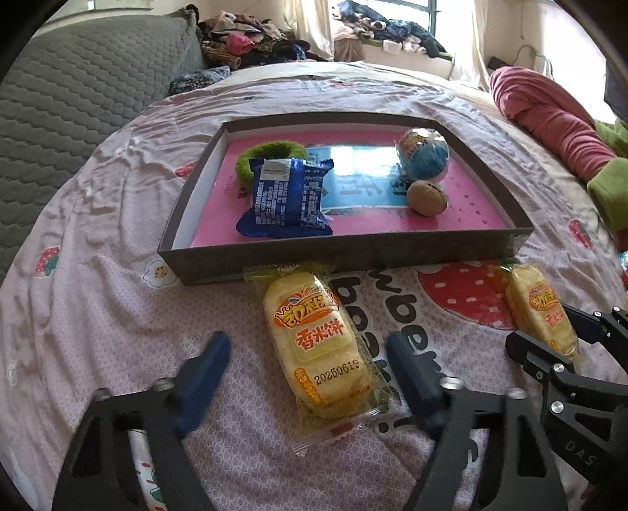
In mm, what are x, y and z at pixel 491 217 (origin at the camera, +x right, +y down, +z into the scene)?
(180, -52, 188)

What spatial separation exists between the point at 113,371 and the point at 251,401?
0.326 ft

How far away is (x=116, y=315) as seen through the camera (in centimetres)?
13.7

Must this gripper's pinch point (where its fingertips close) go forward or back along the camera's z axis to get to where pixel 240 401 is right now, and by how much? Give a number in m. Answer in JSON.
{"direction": "back", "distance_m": 0.022}

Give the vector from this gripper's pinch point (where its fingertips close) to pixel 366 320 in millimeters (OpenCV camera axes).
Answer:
(34, -4, 13)

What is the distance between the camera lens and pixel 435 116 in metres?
0.334

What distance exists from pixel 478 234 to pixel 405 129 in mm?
227

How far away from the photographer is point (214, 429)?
0.321 feet

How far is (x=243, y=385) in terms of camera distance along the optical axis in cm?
11.5

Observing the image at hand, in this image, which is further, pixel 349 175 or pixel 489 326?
pixel 349 175

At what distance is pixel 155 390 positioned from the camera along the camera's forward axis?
6.3 cm

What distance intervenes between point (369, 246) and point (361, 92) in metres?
0.470

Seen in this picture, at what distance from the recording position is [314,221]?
170mm

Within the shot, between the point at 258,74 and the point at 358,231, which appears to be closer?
the point at 358,231

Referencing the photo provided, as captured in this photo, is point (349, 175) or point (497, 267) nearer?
point (497, 267)

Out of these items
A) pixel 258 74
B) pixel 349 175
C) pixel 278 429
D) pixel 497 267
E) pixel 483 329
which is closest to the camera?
pixel 278 429

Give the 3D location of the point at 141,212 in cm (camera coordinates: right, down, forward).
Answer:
(-18.3, -6.1, 21.1)

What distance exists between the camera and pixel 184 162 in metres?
0.266

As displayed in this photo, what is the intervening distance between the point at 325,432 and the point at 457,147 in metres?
0.330

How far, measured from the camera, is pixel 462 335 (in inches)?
4.99

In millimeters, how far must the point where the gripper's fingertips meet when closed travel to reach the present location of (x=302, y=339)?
19

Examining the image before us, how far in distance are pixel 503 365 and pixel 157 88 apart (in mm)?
1219

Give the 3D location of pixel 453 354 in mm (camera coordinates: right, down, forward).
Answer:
(85, 50, 120)

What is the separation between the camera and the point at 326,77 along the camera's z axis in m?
0.542

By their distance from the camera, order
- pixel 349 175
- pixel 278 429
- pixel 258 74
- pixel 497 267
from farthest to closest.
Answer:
1. pixel 258 74
2. pixel 349 175
3. pixel 497 267
4. pixel 278 429

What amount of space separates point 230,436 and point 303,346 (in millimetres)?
62

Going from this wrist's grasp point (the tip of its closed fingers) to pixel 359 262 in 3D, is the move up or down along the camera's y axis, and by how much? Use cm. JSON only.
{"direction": "up", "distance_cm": 3.9}
